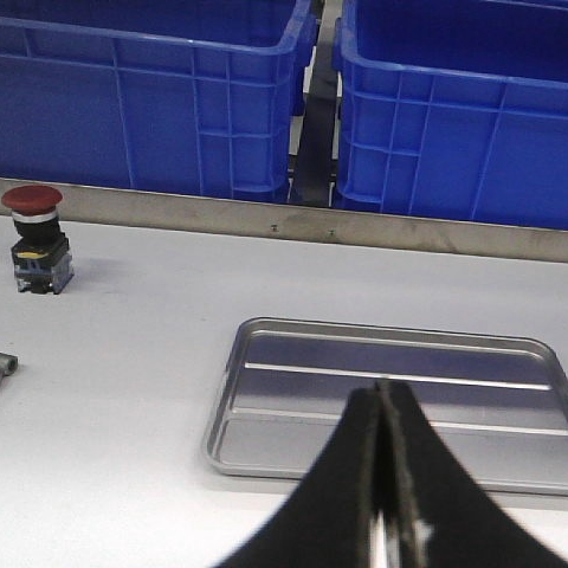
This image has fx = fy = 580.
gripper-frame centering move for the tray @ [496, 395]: right by 8 cm / down by 15 cm
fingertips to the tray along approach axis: 25 cm
